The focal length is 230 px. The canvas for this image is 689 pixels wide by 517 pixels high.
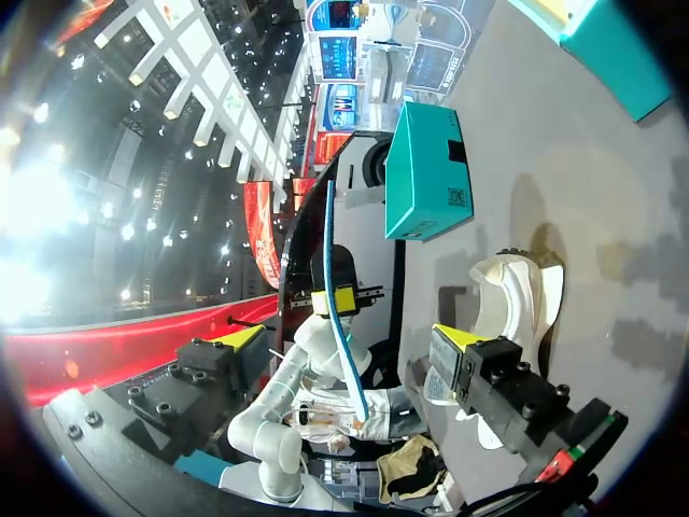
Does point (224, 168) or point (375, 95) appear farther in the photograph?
point (224, 168)

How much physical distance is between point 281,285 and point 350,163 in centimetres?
183.3

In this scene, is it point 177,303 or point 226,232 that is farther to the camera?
point 226,232

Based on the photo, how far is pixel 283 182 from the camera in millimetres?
6986

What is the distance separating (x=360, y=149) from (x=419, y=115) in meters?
2.670

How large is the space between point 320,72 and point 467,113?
7.621 metres

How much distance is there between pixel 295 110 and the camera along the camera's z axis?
23.065 feet

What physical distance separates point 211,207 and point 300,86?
538.1 cm

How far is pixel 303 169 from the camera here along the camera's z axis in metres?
7.014

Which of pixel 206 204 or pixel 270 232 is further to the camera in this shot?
pixel 270 232

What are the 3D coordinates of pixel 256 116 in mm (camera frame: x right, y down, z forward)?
(-3185, -4516, 6477)

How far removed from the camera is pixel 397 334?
106.40 inches

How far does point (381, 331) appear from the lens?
2691 millimetres

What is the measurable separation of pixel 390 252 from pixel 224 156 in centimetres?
590.9

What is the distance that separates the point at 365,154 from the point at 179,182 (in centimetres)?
500.6

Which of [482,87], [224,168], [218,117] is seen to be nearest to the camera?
[482,87]

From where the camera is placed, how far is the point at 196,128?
15.532ft

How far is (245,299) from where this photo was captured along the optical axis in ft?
22.775

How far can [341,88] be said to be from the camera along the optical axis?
6278 mm

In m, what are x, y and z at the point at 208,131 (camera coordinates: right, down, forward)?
(-3.969, -3.270, 4.932)

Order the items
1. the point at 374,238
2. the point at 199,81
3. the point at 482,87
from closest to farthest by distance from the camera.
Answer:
the point at 482,87
the point at 374,238
the point at 199,81

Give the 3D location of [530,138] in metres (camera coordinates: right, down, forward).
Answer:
(0.271, -0.164, 0.232)

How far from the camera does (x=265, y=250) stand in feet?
21.719
